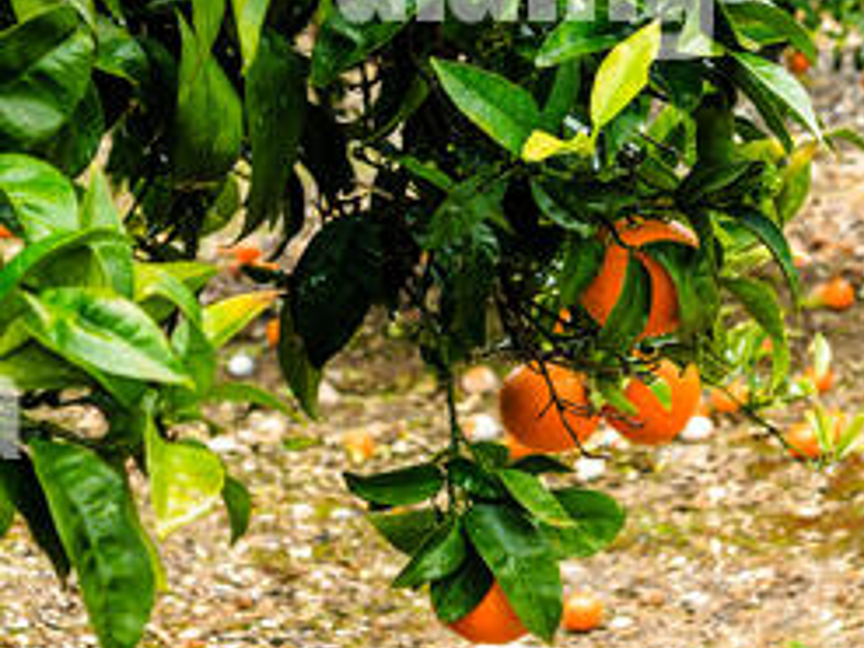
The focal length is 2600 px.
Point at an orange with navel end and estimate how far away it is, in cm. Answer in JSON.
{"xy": [655, 274], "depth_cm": 161.9}
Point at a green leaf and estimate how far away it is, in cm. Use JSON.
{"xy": [99, 544], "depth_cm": 122.9}
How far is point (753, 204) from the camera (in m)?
1.625
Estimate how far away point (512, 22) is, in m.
1.591
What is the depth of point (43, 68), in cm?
135.2
